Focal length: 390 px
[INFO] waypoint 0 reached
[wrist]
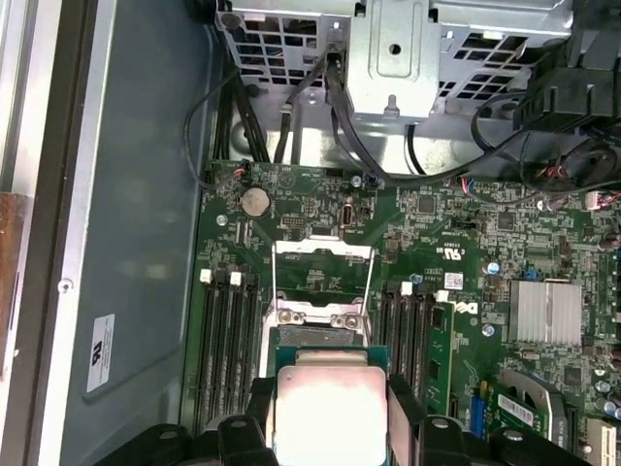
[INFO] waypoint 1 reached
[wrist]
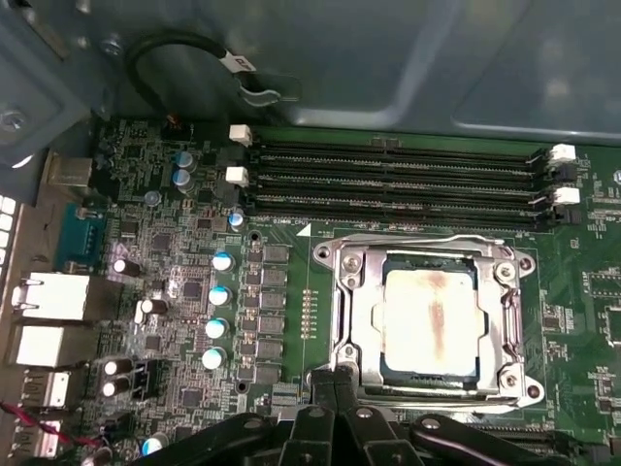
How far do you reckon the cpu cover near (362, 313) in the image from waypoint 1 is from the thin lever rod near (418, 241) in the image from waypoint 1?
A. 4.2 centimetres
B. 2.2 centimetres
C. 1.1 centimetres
A
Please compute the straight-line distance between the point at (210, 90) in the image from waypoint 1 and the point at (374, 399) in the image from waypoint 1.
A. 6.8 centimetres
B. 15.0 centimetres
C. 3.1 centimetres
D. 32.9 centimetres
B
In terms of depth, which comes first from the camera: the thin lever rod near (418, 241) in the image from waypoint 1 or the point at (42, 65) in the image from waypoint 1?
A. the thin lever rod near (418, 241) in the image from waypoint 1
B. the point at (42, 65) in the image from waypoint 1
B
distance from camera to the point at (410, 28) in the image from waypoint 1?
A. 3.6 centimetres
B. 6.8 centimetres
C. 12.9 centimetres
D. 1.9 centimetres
C
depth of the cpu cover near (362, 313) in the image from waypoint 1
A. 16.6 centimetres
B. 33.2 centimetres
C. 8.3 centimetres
A
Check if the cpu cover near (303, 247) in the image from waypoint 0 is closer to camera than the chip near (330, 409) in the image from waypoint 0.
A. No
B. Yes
A
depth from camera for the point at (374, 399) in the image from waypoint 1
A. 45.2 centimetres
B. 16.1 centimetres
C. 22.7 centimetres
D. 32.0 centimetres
B
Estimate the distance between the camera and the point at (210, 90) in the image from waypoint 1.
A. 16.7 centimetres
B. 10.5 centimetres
A
